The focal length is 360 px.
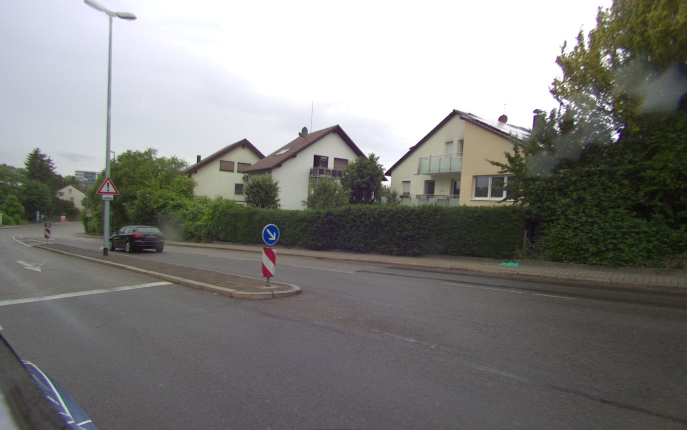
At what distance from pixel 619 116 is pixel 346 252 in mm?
11968

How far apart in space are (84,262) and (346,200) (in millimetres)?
13576

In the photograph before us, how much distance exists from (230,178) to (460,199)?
114ft

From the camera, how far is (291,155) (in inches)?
1441

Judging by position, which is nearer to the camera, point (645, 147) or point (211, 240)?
point (645, 147)

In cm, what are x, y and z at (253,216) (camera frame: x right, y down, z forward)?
(-569, 20, 2384)

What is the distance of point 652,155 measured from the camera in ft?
35.7

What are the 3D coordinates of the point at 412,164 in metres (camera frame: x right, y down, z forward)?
(6.21, -4.01, 29.87)

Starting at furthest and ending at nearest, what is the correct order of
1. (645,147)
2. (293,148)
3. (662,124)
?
(293,148) > (645,147) > (662,124)

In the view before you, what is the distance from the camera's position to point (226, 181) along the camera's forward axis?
48931 mm

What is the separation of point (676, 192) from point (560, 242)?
321 cm

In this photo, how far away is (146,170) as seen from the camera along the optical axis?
37.5 metres

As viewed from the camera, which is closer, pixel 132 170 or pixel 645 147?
pixel 645 147

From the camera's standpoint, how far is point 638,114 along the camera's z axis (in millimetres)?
11699

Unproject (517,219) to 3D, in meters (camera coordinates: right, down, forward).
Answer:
(6.46, 0.21, 12.89)

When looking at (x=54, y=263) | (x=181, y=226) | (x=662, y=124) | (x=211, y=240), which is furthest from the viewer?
(x=181, y=226)

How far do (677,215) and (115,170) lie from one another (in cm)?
4765

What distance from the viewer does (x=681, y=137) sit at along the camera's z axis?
32.3ft

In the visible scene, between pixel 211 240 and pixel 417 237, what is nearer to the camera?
pixel 417 237

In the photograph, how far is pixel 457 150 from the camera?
84.8 feet

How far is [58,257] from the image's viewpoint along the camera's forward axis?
55.1 feet

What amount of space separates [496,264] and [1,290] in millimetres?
14518

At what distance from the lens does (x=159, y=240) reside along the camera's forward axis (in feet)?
59.5
